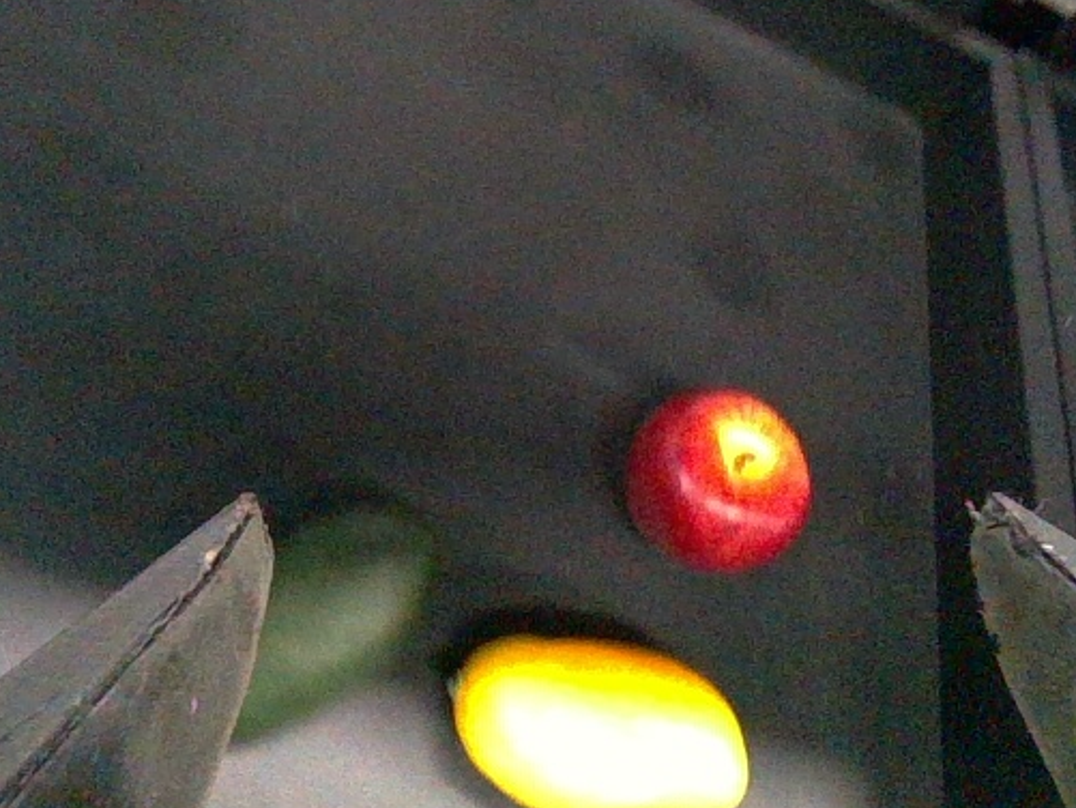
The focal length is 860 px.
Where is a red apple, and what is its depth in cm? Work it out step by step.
Location: (718, 478)
Edge pixels: (626, 481), (810, 481)
Span in pixels = 810 − 626 = 184 px
Real span ≈ 8.7 cm
Depth = focal length × real span ÷ span in pixels = 860 × 8.7 ÷ 184 = 40.7 cm
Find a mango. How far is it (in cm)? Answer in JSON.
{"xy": [598, 731], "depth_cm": 32.3}
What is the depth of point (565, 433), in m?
0.435
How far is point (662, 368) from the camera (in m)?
0.483
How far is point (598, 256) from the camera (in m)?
0.507
